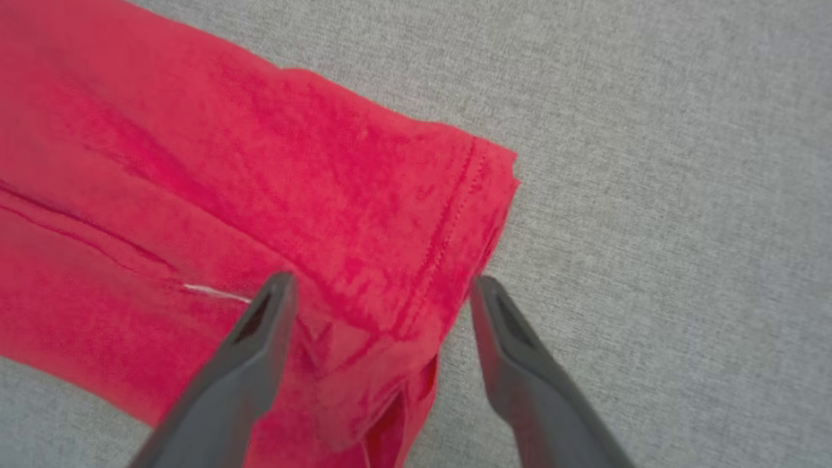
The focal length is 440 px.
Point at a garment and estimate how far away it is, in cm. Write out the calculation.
Position in the image: (70, 169)
Edge pixels: (35, 367), (170, 21)
Size in pixels = sqrt((170 - 35)^2 + (367 - 21)^2) = 371 px
Physical size ≈ 14.2 cm
Distance from the camera = focal length * physical size / size in pixels = 440 * 14.2 / 371 = 16.8 cm
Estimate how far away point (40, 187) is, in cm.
16.4
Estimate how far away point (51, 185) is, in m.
0.164
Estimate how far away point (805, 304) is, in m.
0.154
